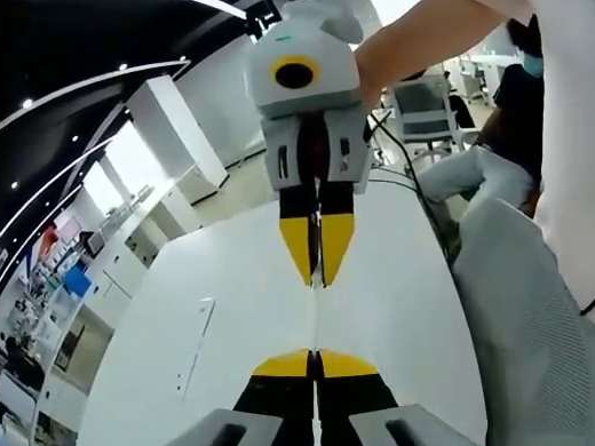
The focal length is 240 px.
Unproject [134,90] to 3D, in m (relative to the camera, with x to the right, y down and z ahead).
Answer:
(-3.176, -2.590, 3.367)

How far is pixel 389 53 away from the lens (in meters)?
0.18

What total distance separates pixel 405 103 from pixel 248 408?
6.520ft

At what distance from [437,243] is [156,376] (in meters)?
0.77

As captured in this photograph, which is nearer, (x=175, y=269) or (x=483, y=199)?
(x=483, y=199)

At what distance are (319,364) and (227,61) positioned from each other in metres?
5.21

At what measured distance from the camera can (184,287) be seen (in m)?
0.75

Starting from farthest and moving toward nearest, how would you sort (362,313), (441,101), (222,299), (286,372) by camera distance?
(441,101), (222,299), (362,313), (286,372)

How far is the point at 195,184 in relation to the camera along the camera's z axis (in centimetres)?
431.0

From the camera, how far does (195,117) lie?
4.59 metres

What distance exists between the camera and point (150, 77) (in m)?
3.33

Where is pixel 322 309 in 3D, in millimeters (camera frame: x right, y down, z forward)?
(48, 170, 455)

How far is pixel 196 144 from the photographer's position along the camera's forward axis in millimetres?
4180

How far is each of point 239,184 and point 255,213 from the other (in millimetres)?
3309

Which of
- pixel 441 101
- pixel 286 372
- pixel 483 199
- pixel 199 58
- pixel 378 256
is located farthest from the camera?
pixel 199 58

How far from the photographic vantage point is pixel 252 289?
1.942ft

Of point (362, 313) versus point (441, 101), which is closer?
point (362, 313)

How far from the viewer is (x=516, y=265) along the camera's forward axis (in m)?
0.23

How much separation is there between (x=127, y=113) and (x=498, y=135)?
5.91 metres

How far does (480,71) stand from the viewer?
249.5cm

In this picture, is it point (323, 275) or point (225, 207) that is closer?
point (323, 275)

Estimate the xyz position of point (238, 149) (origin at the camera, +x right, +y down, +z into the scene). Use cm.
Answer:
(-128.3, -160.3, 498.2)

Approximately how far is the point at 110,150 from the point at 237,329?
245.40 inches
